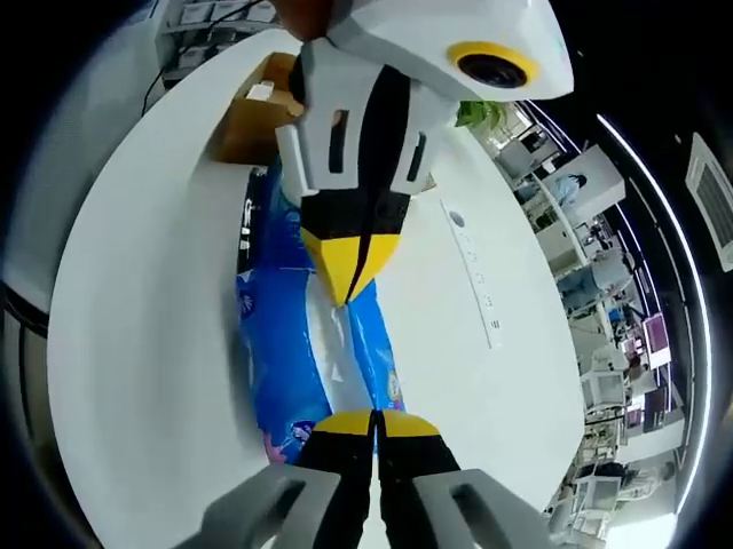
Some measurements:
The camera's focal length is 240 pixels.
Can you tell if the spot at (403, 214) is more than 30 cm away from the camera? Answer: No.
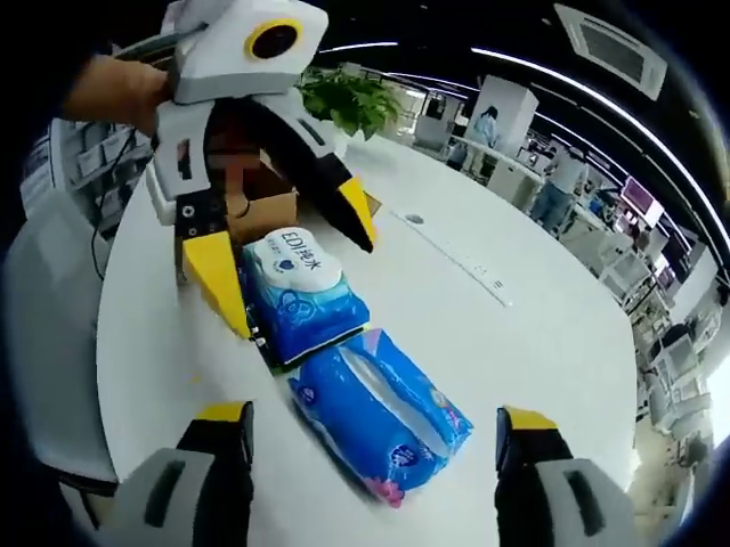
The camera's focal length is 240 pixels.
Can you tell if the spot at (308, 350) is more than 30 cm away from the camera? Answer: No.
